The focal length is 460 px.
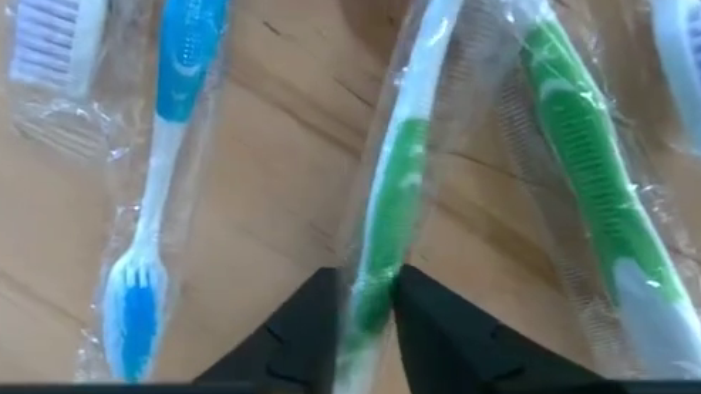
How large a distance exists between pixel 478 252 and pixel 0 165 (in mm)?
110

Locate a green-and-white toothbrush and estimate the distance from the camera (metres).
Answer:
(390, 191), 0.086 metres

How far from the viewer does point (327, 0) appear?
0.284 ft

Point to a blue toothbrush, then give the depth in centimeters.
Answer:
(157, 161), 9.6 centimeters

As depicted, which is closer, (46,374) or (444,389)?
(444,389)

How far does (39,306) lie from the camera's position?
0.11 m

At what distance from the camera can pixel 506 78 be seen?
83 mm

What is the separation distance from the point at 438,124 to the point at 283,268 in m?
0.04

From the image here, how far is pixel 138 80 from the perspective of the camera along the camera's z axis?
94 mm

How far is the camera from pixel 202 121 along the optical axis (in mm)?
95

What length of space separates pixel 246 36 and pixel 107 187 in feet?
0.15

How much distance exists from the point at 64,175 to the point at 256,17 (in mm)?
57

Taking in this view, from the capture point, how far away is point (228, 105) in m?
0.09

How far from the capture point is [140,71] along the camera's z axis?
93 mm

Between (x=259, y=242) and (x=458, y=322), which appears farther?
(x=259, y=242)

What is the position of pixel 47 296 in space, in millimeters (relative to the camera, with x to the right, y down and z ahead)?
(-76, 25, 111)

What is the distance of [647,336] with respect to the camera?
0.09 m

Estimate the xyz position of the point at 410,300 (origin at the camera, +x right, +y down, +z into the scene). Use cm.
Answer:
(1.1, 2.0, 8.8)

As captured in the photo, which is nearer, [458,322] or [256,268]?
[458,322]
